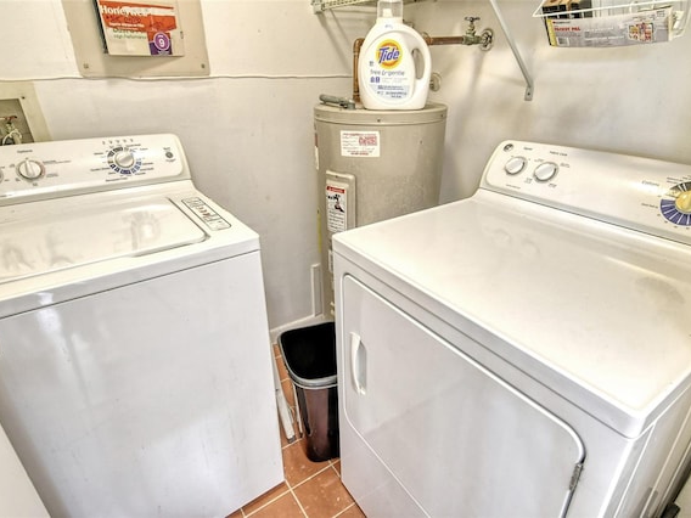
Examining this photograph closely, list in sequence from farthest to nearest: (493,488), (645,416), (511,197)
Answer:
1. (511,197)
2. (493,488)
3. (645,416)

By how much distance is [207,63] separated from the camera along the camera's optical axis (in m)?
1.63

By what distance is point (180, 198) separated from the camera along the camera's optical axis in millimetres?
1373

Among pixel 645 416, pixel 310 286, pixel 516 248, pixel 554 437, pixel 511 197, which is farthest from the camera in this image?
pixel 310 286

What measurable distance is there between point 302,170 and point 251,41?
2.03 ft

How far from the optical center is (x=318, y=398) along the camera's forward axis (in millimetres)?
1492

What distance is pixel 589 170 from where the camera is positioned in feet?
3.84

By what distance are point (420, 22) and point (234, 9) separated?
2.77 feet

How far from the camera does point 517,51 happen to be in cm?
134

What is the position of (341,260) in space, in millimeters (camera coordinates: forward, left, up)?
(1091, 12, -5)

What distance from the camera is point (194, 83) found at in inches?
64.6

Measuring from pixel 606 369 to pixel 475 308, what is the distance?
23 cm

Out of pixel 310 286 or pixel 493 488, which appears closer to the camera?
pixel 493 488

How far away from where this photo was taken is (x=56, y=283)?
0.84 meters

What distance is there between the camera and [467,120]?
1746 millimetres

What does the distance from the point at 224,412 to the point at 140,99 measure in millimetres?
1230

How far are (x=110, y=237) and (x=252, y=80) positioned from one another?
1.04 metres

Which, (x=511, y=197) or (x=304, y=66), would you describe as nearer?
(x=511, y=197)

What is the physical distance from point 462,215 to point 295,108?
1080 millimetres

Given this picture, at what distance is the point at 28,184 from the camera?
49.0 inches

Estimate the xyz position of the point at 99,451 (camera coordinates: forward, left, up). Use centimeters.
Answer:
(104, 65, -51)

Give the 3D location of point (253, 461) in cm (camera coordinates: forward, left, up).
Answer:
(139, 32, -71)

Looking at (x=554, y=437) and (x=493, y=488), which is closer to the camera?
(x=554, y=437)
